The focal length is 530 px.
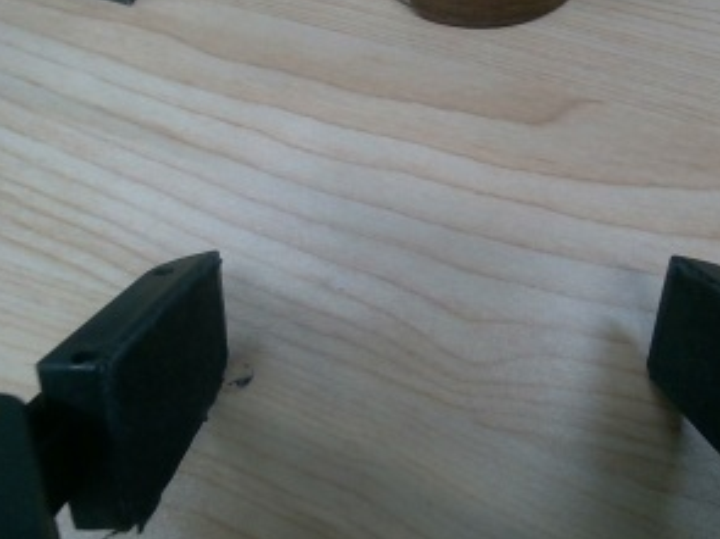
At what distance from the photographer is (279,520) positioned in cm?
9.1

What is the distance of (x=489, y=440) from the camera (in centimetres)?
9.5

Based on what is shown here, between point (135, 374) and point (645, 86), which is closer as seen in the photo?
point (135, 374)

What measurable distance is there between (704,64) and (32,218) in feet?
0.555

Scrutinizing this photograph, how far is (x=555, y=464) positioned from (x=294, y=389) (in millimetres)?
49

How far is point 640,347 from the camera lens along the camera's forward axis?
101 millimetres

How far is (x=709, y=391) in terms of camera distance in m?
0.075

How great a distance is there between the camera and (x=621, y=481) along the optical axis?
9.0 centimetres

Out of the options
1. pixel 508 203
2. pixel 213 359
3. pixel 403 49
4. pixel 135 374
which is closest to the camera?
pixel 135 374

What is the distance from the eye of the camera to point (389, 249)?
0.113 metres

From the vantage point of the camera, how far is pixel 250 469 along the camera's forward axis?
0.095 m

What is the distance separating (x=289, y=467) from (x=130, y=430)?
37mm

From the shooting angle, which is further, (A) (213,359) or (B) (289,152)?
(B) (289,152)

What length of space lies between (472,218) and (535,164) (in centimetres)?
2.2

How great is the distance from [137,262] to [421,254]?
0.198 feet

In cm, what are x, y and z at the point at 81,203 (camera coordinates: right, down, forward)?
(-6.3, -1.5, 12.2)

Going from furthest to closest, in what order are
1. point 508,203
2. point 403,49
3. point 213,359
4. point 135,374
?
point 403,49 → point 508,203 → point 213,359 → point 135,374

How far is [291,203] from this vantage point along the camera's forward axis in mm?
119

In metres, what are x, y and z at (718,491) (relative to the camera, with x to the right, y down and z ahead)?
(0.062, 0.038, 0.089)

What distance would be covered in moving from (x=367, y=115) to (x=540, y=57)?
50 mm

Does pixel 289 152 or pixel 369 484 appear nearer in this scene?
pixel 369 484

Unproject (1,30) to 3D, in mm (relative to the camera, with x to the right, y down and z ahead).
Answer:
(-99, -66, 150)

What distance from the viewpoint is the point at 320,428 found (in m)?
0.097
